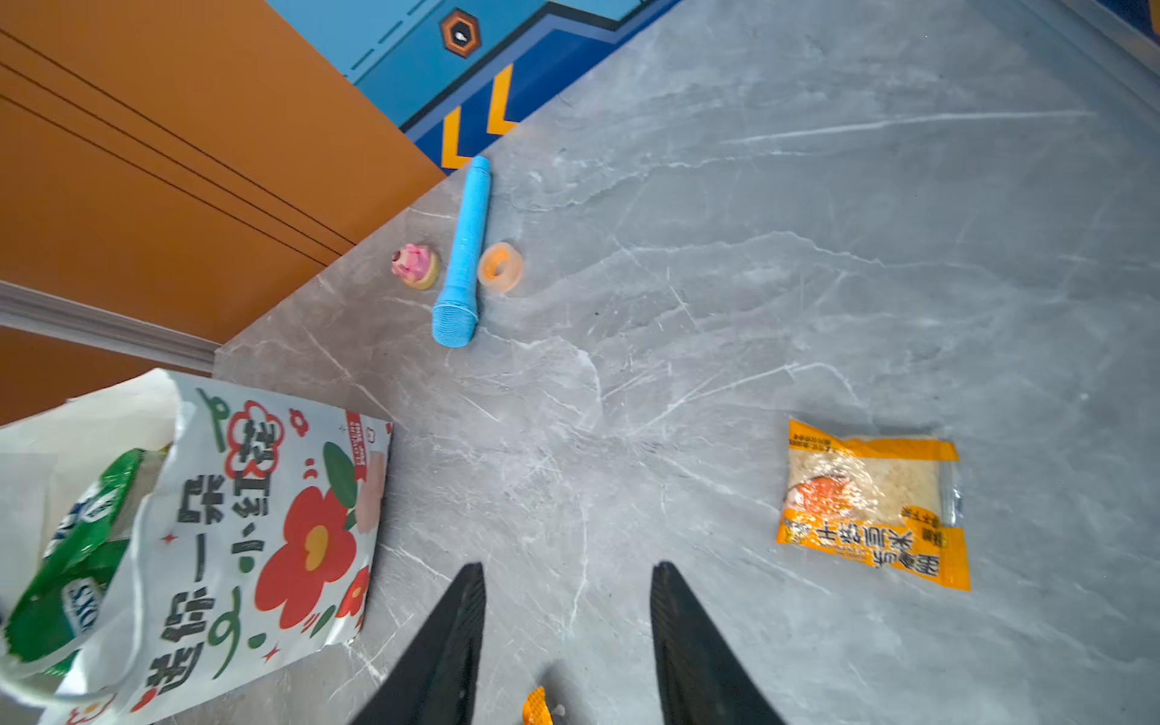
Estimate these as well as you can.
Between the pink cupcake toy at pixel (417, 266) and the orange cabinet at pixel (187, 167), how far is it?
Approximately 31.5 centimetres.
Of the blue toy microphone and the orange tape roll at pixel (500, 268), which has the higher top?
The blue toy microphone is taller.
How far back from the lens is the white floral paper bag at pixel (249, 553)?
The depth is 27.4 centimetres.
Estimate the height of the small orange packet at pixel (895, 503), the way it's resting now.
It's 3.1 centimetres tall.
